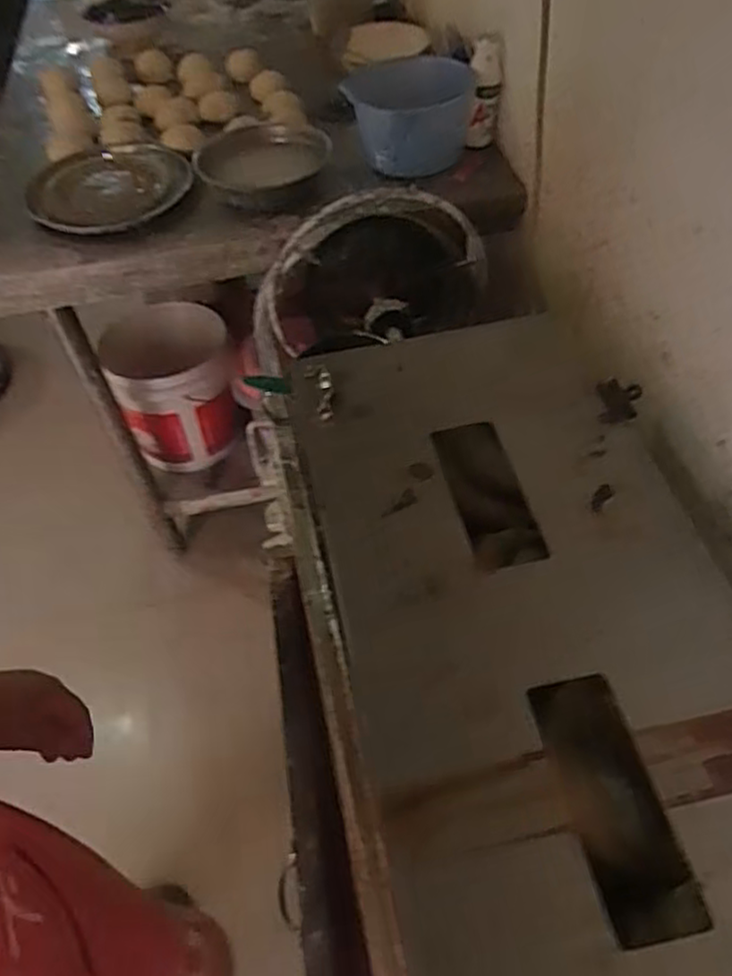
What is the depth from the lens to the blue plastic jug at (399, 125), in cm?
105.4
